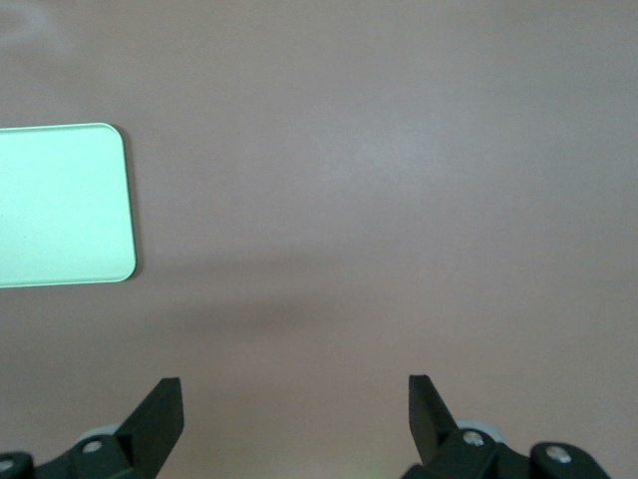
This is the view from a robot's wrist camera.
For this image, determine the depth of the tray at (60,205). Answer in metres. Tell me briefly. It's roughly 0.650 m from the lens.
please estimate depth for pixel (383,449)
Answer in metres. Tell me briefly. Approximately 0.698 m.
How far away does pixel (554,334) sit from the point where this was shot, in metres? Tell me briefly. Close to 0.666 m.
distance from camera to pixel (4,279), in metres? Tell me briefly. It's about 0.666 m away.
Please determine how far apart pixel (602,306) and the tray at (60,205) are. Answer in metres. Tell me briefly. I get 0.945 m.
